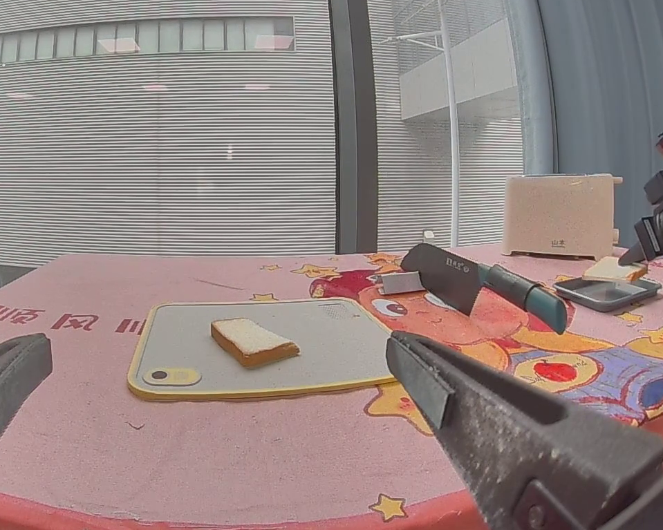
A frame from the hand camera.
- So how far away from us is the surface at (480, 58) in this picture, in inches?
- 45.1 in
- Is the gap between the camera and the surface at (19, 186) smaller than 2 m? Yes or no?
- yes
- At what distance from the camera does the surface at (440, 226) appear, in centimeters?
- 123.6 cm
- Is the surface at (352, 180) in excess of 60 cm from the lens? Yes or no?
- yes
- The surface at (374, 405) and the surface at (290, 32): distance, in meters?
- 1.074 m
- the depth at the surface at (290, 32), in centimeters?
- 97.8 cm
